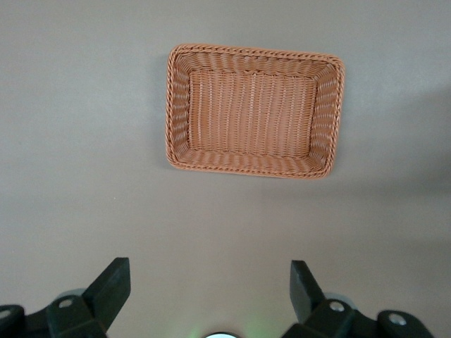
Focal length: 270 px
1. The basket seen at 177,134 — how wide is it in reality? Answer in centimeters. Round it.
34 cm
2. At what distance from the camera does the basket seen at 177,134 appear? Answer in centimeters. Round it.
57 cm
